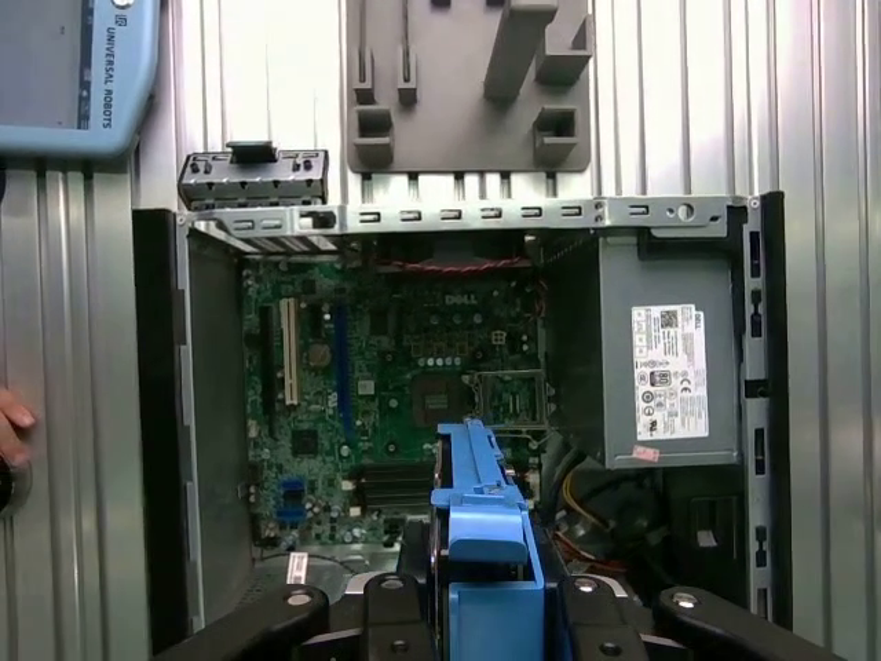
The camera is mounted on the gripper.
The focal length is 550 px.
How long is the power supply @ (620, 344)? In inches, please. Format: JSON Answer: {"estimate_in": 4.8}
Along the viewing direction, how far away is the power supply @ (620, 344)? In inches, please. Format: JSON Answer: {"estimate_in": 12.3}
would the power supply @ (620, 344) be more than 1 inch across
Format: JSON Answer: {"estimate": true}
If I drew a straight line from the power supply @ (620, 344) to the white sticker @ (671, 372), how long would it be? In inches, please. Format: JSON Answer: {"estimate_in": 1.3}
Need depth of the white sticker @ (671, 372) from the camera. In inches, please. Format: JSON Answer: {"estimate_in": 12.3}
